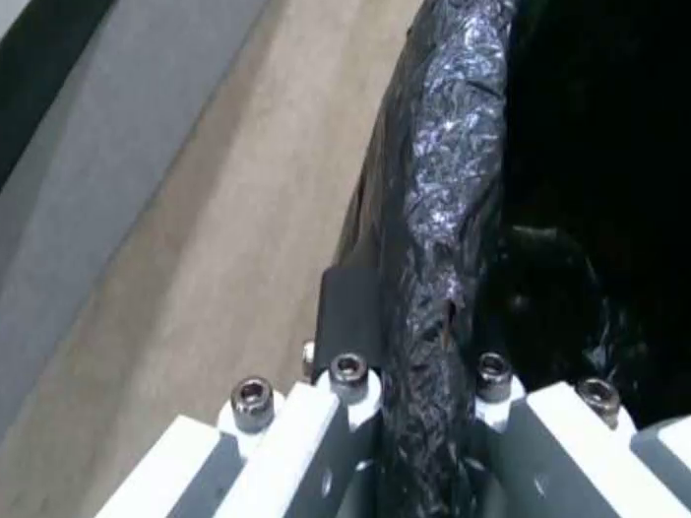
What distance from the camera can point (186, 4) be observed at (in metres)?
0.546

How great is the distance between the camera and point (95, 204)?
50.8cm

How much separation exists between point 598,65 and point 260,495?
17.6 centimetres

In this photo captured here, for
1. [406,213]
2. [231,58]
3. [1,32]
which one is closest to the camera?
[406,213]

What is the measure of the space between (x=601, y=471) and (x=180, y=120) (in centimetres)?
59.5

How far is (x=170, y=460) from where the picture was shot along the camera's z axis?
0.266 feet

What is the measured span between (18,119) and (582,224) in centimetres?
39.1

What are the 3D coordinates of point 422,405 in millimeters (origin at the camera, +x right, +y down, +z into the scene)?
(14, 20, 89)

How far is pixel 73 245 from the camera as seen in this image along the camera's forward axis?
1.634ft

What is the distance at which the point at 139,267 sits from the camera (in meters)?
0.554

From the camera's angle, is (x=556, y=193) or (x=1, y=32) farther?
(x=1, y=32)

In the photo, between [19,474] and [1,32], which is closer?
[1,32]

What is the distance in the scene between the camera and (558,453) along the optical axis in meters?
0.078

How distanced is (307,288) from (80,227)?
239mm

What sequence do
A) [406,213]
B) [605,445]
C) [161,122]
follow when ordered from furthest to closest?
[161,122] → [406,213] → [605,445]

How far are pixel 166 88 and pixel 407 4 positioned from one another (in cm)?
34.2

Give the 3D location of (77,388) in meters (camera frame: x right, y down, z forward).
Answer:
(-0.279, 0.101, 0.504)

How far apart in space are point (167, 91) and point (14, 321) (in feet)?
0.790

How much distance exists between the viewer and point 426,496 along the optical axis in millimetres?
85

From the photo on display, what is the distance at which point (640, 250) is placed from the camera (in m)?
0.227

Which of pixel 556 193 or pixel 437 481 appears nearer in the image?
pixel 437 481

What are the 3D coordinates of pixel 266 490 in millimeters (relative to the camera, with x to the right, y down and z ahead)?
(-12, 26, 74)

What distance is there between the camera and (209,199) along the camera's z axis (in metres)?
0.581
